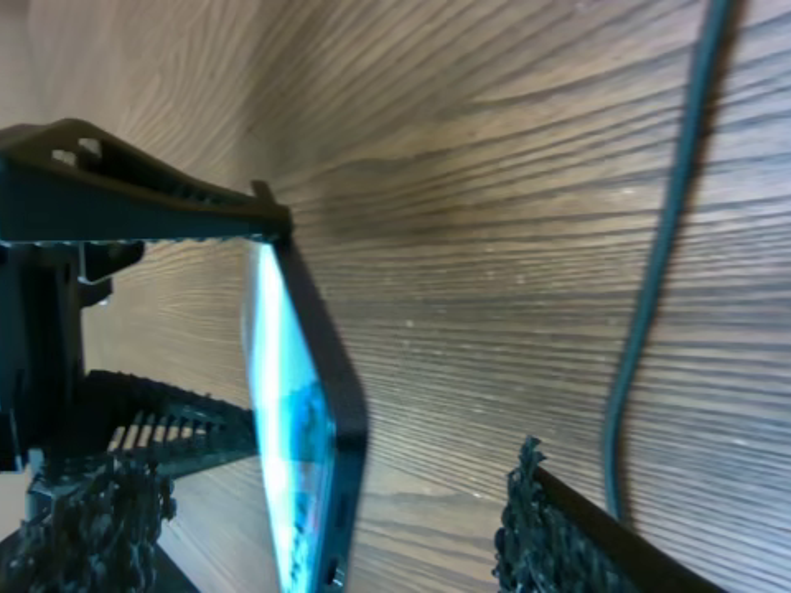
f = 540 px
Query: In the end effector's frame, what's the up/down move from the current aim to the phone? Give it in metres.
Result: 0.010 m up
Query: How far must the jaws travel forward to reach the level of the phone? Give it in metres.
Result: 0.012 m
